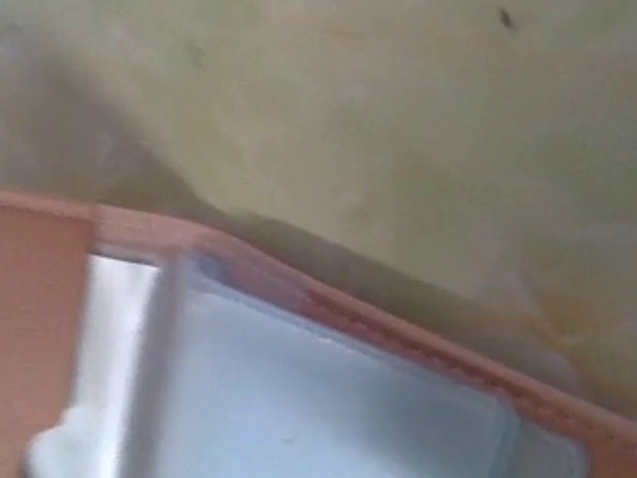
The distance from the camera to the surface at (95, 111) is 143 millimeters.
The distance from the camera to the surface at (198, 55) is 127 millimeters.
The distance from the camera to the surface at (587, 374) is 101 millimeters.
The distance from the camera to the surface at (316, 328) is 113 millimeters.
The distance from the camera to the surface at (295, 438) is 116 millimeters.
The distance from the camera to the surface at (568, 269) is 100 millimeters.
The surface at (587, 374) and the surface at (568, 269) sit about 14 millimeters from each other.
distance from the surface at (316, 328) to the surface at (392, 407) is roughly 16 millimeters
